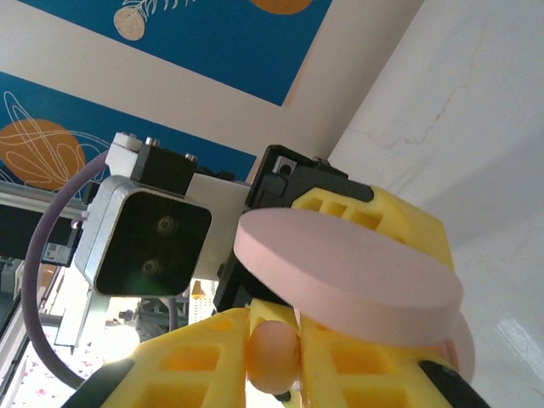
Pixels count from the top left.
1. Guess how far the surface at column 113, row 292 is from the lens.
roughly 12.1cm
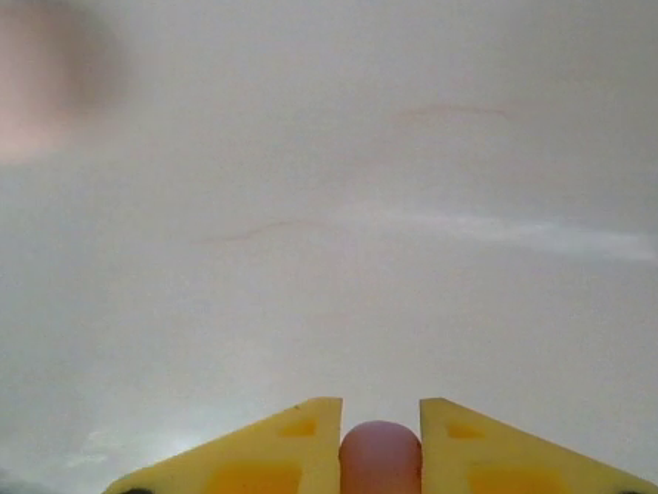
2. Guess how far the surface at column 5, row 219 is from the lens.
roughly 24.2cm
